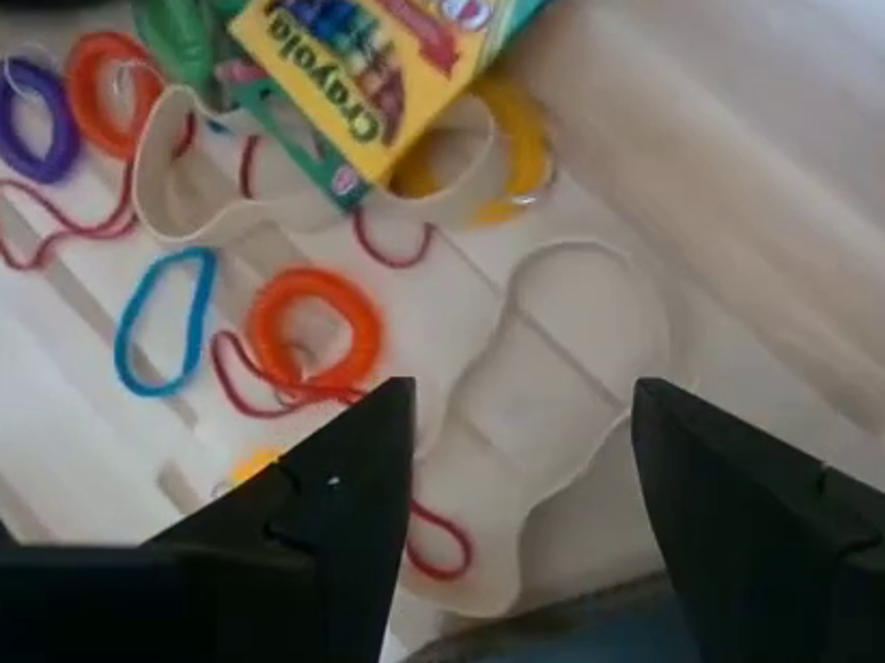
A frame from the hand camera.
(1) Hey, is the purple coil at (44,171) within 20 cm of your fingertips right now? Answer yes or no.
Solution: no
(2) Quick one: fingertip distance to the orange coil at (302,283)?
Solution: 16.6 cm
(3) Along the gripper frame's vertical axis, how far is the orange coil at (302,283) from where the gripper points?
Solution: down by 3.5 cm
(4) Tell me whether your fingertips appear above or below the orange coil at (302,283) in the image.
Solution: below
